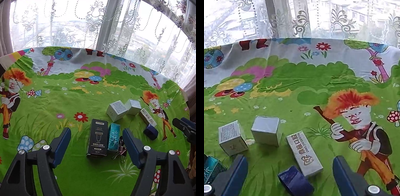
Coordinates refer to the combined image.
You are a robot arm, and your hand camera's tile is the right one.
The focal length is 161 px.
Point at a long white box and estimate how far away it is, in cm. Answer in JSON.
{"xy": [304, 155], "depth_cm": 24.0}
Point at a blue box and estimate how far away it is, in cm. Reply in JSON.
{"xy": [296, 183], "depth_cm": 20.1}
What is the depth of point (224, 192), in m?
0.073
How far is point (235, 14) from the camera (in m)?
0.494
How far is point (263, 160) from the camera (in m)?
0.258
